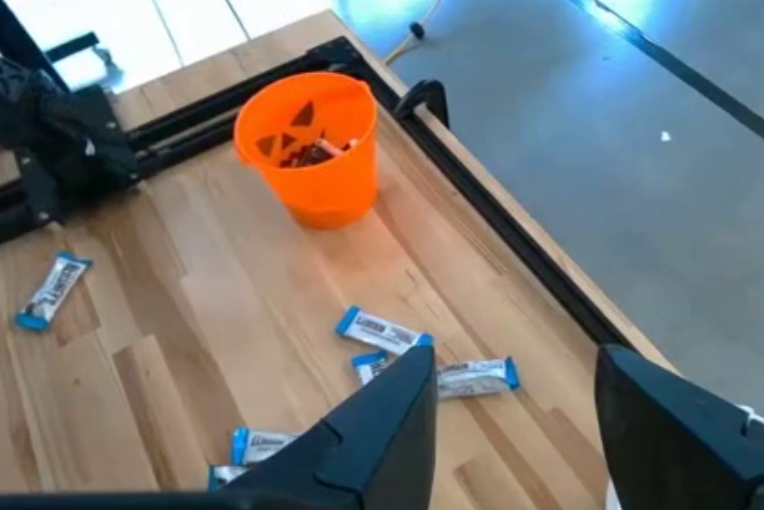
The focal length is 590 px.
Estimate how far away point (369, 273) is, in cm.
63.6
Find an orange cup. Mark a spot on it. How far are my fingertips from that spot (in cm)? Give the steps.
Where the fingertips would meet: at (526, 368), depth: about 10.9 cm
Orange cup: at (318, 104), depth: about 67.2 cm
Ahead = object depth - fingertip depth = 67.2 - 10.9 = 56.3 cm
Right of the fingertips: about -18.3 cm
Down from the fingertips: about -20.6 cm
Total distance = sqrt(ahead^2 + right^2 + down^2) = sqrt(56.3^2 + (-18.3)^2 + (-20.6)^2) = 62.7 cm
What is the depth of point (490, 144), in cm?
195.6
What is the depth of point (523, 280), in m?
0.623
